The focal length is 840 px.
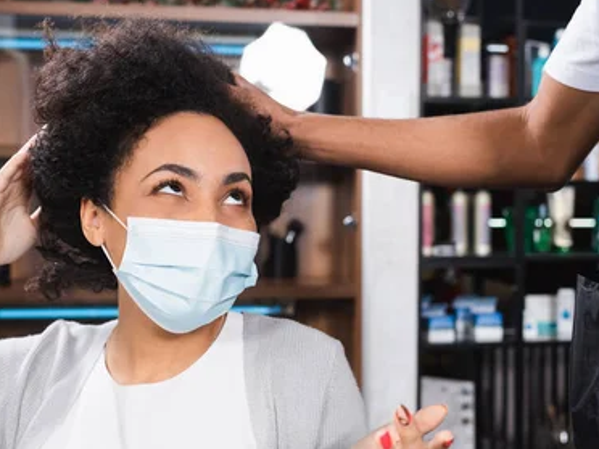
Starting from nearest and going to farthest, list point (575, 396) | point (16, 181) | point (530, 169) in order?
point (575, 396) → point (530, 169) → point (16, 181)

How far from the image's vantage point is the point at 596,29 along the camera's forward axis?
1141 mm

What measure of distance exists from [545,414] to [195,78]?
2.64 m

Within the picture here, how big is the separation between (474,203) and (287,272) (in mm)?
776

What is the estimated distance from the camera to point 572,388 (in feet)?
3.34

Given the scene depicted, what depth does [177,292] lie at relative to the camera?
135 cm

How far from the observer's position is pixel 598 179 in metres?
3.36

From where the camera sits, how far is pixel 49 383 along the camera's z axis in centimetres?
146

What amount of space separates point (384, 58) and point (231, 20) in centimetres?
56

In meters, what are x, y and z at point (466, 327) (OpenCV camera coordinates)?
(0.65, 0.40, 3.25)

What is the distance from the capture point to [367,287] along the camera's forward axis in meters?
3.04

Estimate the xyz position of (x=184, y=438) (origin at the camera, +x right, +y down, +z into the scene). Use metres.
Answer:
(-0.18, 0.34, 1.35)

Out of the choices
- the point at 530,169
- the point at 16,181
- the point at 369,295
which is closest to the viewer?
the point at 530,169

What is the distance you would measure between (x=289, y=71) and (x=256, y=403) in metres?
1.70

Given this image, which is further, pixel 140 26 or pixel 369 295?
pixel 369 295

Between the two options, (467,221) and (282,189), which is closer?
(282,189)

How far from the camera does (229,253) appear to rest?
1359 mm

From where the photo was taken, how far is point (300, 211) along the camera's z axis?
3.35 m

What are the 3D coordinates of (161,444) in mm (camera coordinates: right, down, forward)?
(-216, 348, 1353)

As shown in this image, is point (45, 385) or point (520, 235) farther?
point (520, 235)

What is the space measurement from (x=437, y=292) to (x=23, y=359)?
2.16 m

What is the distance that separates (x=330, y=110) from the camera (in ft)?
10.0

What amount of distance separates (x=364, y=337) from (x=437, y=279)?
1.66 ft
